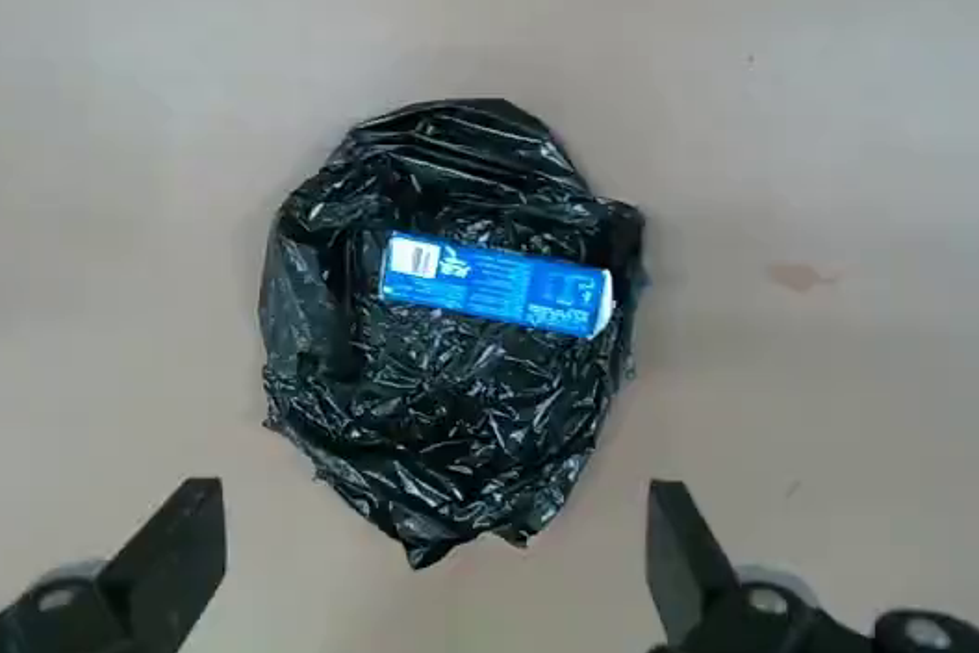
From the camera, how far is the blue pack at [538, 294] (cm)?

I'd estimate 57.9cm.

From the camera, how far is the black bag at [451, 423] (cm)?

I'd estimate 65.6cm.

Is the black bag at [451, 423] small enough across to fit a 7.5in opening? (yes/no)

no

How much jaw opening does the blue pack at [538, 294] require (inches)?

Looks like 2.2in.

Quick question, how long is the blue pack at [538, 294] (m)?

I'd put the blue pack at [538, 294] at 0.186m.

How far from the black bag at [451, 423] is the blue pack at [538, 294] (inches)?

roughly 6.4in

